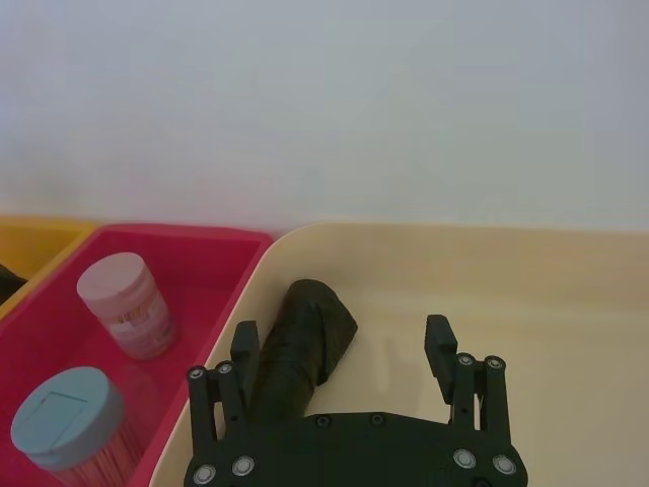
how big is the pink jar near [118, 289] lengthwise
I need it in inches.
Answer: 3.5
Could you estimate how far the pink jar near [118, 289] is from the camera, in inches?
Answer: 11.2
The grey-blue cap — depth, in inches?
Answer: 8.2
